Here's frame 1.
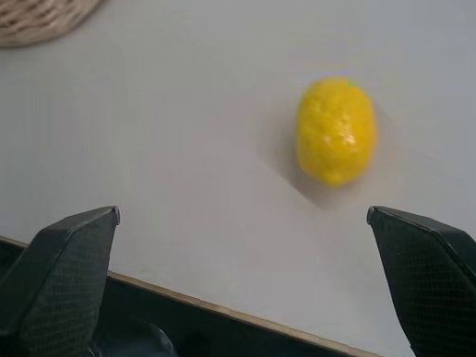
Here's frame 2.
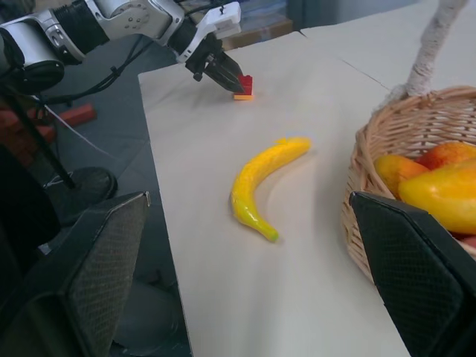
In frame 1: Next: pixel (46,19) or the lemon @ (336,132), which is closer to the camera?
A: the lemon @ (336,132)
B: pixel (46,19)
A
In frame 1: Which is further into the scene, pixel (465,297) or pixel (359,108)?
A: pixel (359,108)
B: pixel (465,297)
A
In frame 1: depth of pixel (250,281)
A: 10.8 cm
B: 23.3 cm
B
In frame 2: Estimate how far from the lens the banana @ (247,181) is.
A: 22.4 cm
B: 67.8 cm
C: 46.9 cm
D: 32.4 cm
D
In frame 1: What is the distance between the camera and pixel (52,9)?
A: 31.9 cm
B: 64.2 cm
A
